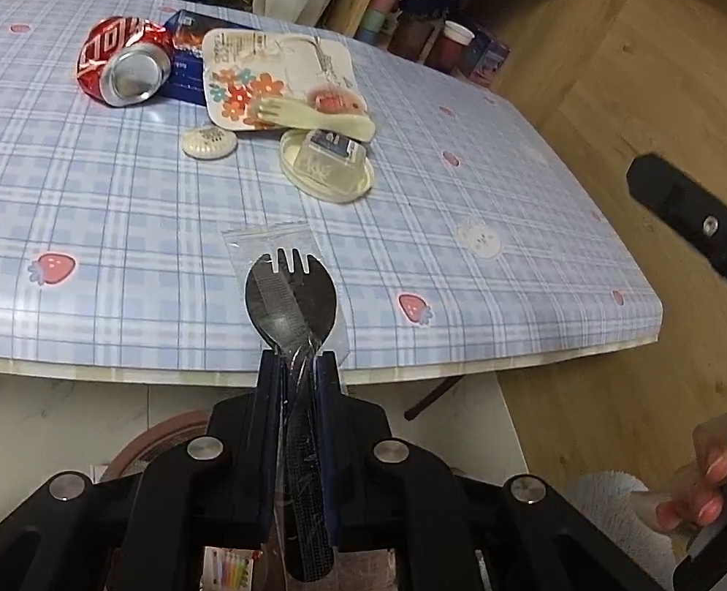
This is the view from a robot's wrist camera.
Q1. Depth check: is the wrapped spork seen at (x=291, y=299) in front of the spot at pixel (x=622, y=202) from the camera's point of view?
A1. yes

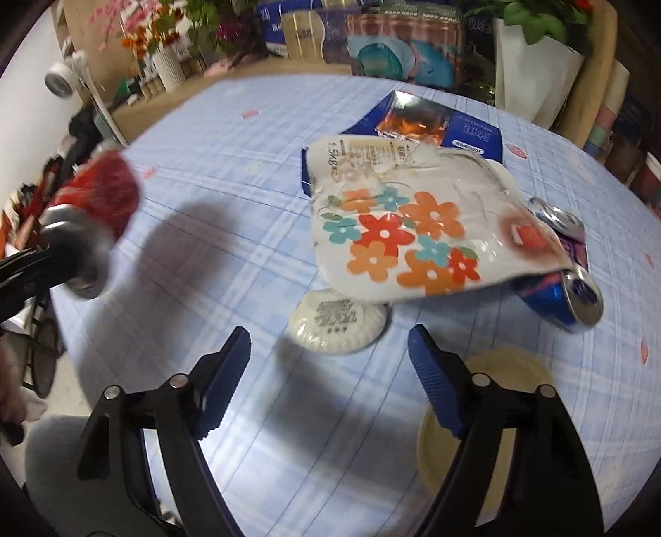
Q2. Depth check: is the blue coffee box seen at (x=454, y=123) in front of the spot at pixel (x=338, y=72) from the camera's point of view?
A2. yes

